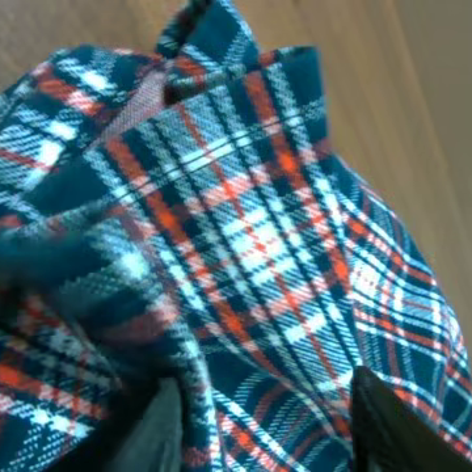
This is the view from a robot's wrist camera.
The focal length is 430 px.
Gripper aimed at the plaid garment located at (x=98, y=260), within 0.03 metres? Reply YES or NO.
NO

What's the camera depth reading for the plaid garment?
Around 0.087 metres

